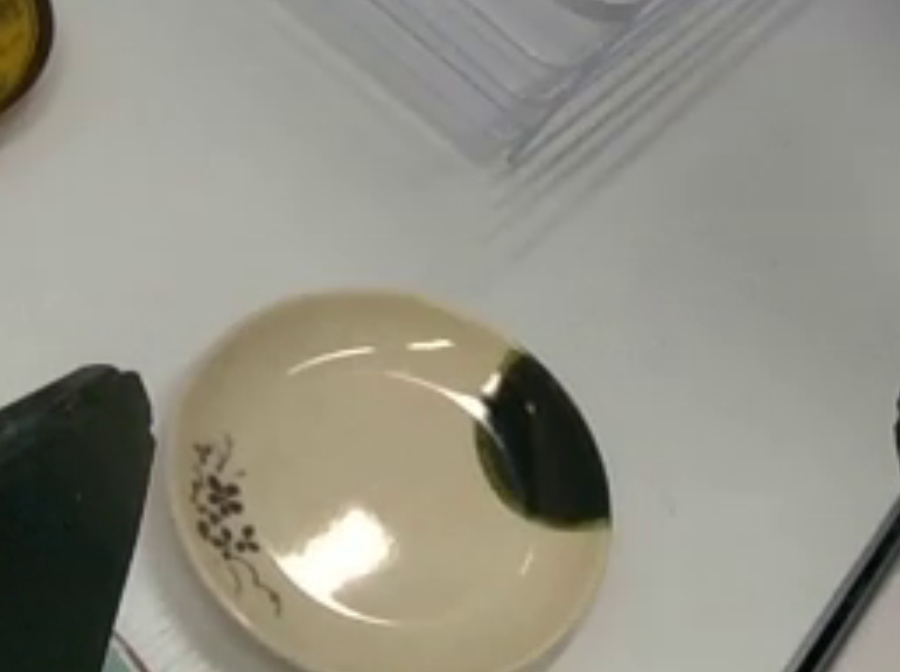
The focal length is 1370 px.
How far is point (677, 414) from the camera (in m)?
0.538
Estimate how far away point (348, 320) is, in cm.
49.4
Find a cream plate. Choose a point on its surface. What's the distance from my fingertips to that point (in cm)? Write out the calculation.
Where the fingertips would meet: at (523, 379), depth: about 14.9 cm
Cream plate: at (383, 470), depth: about 46.8 cm
Ahead = object depth - fingertip depth = 46.8 - 14.9 = 31.9 cm
Right of the fingertips: about -6.0 cm
Down from the fingertips: about 6.6 cm
Straight-line distance = sqrt(ahead^2 + right^2 + down^2) = sqrt(31.9^2 + (-6.0)^2 + 6.6^2) = 33.1 cm
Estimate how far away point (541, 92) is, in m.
0.626
